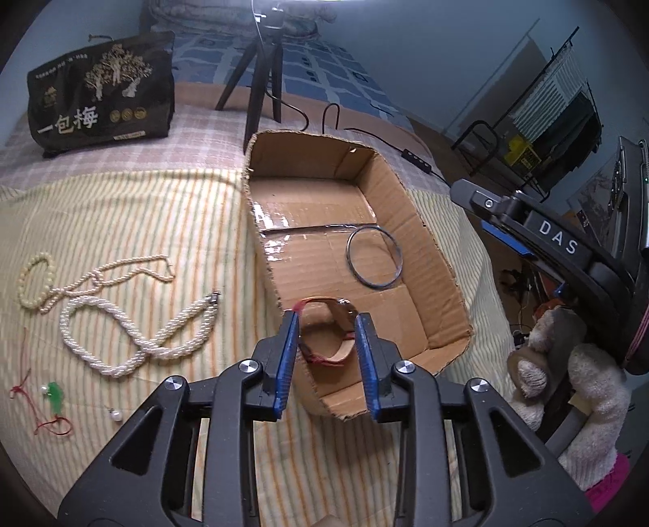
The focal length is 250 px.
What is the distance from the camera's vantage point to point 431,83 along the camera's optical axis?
55.68 inches

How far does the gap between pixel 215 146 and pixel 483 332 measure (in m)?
0.462

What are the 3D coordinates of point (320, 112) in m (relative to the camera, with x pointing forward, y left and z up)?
(0.428, 0.009, 0.277)

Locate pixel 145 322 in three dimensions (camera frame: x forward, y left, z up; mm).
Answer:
(159, 145, -53)

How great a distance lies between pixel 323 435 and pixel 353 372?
64 millimetres

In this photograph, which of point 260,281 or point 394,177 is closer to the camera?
point 260,281

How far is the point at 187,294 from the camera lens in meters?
0.186

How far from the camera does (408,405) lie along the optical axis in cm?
6.1

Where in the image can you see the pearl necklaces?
[134,333]

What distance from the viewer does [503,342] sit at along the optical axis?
1.014ft

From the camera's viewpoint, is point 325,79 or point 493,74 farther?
point 493,74

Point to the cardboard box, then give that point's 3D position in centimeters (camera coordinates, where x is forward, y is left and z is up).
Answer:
[442, 260], at (24.1, -12.2, -0.4)

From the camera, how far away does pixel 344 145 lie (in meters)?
0.282

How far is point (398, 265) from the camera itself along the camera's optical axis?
28.6 centimetres

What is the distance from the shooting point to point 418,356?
228mm

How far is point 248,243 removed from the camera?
0.763ft

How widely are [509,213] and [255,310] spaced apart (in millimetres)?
195

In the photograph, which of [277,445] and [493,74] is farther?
[493,74]

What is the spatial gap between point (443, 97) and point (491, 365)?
6.586 ft
